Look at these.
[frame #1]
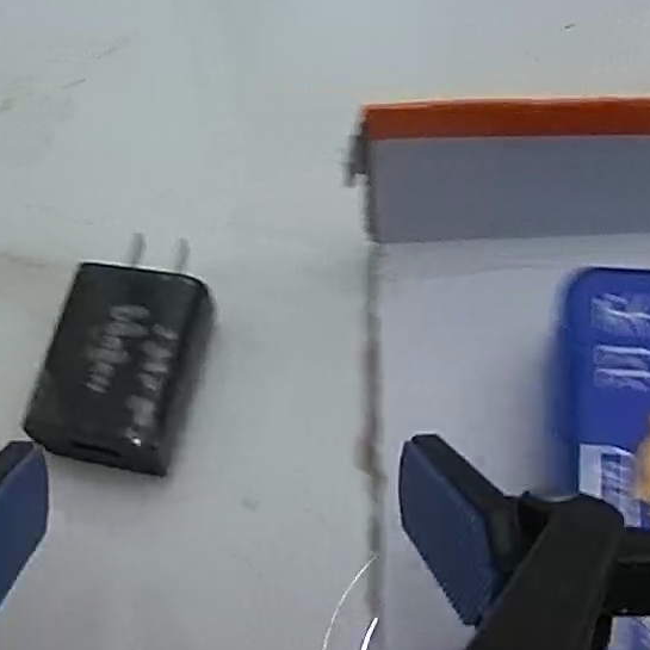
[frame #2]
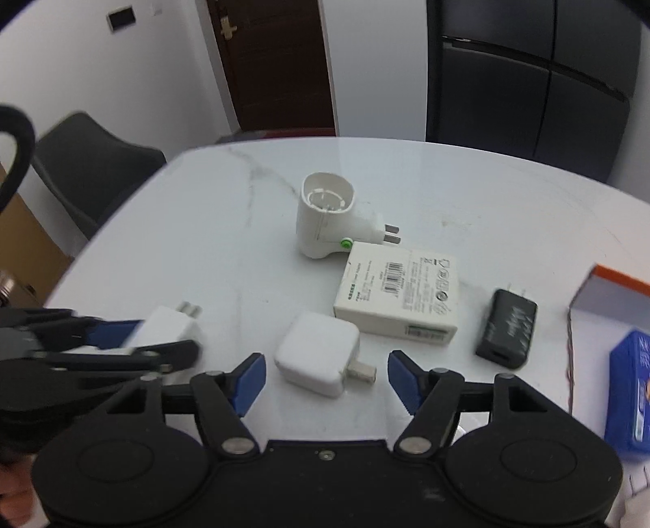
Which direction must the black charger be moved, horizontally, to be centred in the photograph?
Left
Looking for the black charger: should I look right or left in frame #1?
Left
